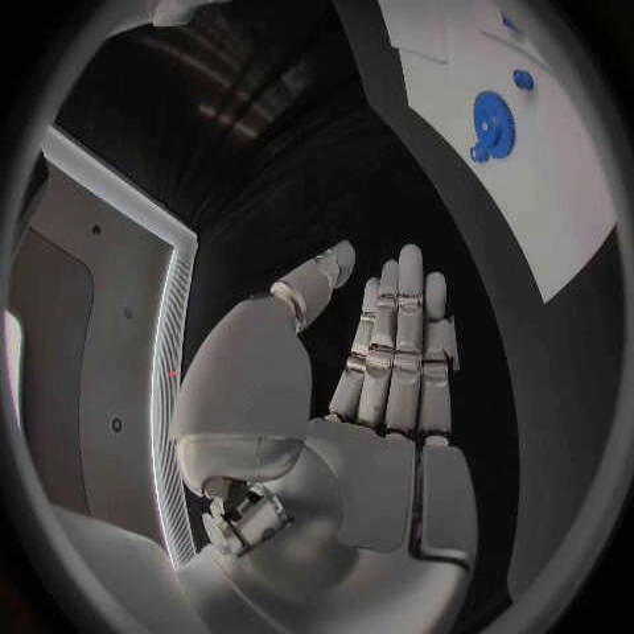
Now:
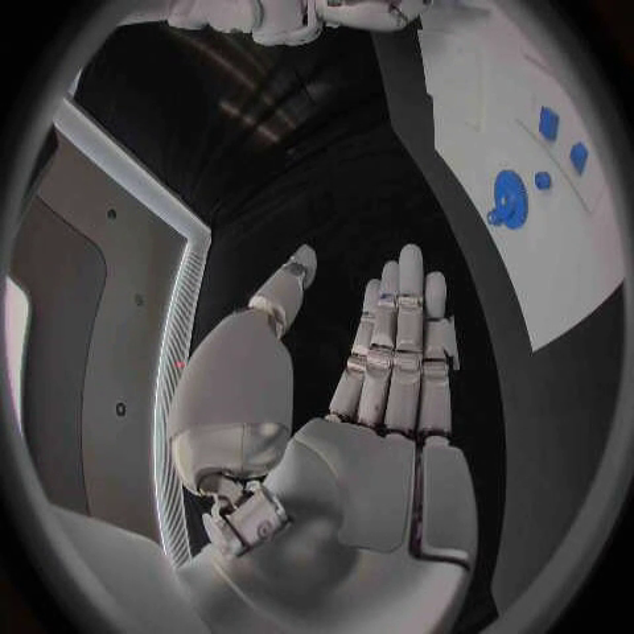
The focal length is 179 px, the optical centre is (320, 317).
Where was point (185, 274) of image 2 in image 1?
[173, 282]
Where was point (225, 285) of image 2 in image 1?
[212, 289]
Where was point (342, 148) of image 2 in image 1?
[322, 135]
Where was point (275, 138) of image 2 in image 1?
[253, 133]
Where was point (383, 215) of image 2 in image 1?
[366, 195]
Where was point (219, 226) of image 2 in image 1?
[205, 230]
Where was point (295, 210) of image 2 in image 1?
[277, 203]
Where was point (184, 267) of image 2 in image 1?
[171, 276]
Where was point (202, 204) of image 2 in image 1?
[187, 210]
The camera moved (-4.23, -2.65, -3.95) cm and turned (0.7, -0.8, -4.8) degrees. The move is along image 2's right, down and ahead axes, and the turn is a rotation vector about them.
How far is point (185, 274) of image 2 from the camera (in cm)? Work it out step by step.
In image 1: (173, 282)
Lens distortion: too large to triangulate
Depth by eye ≈ 124.2 cm
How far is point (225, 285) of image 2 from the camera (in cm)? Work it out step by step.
In image 1: (212, 289)
Lens distortion: too large to triangulate
Depth by eye ≈ 114.7 cm
